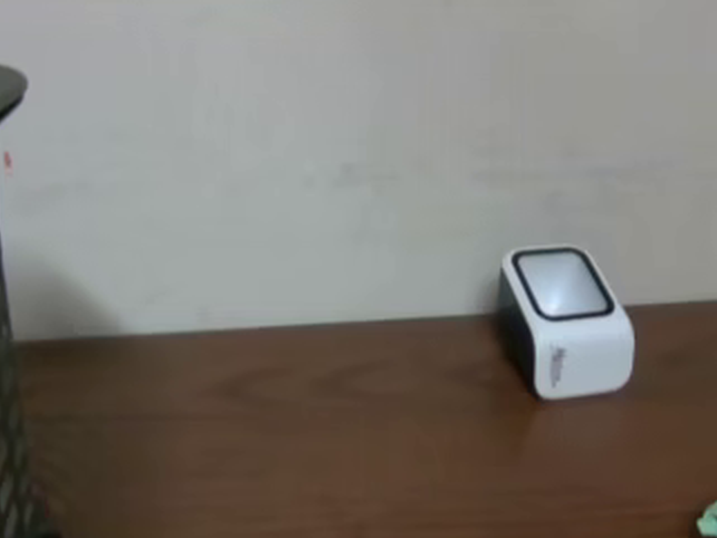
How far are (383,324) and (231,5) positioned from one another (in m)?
0.295

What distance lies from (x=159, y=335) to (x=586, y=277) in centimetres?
37.3

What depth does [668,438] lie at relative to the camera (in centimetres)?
52.1

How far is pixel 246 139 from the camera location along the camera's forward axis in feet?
1.973

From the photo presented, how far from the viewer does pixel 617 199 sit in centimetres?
65.5

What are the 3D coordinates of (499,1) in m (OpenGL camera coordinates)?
(0.112, 0.211, -0.579)

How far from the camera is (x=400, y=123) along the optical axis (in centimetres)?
60.8

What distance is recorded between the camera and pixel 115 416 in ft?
1.811

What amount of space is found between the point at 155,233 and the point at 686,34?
477 millimetres

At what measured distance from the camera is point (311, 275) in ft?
2.144

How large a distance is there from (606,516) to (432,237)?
0.289 m

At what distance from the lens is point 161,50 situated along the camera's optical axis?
0.569 metres

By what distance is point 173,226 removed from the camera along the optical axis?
2.046 ft

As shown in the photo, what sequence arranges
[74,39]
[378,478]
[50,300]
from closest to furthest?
[378,478]
[74,39]
[50,300]

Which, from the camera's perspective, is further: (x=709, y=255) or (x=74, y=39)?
(x=709, y=255)

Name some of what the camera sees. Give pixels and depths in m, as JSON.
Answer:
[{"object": "scanner", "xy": [566, 322], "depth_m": 0.548}]

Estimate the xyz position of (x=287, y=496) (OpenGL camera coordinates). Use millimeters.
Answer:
(-47, -151, -475)

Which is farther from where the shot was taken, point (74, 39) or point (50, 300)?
point (50, 300)
